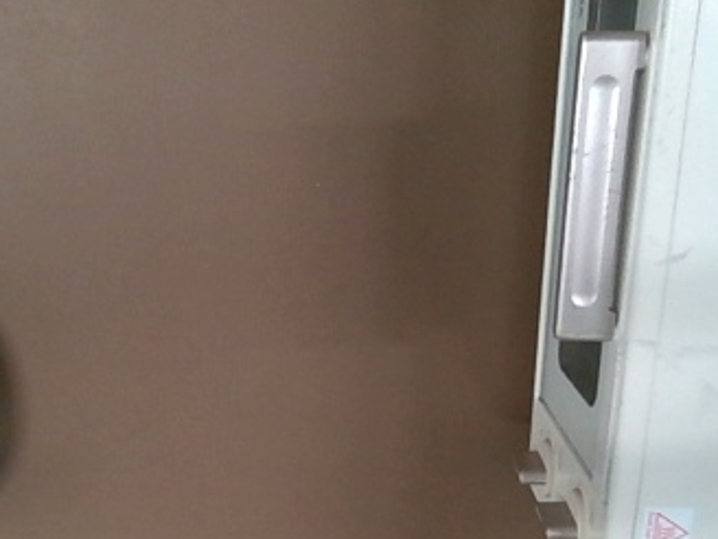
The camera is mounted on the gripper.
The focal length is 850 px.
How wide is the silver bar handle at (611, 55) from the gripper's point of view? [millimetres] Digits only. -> 23
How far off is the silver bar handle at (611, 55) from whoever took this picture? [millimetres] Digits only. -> 354
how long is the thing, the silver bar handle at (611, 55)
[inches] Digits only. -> 5.2
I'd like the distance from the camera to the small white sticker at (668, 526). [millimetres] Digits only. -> 402
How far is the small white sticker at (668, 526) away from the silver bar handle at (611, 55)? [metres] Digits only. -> 0.217
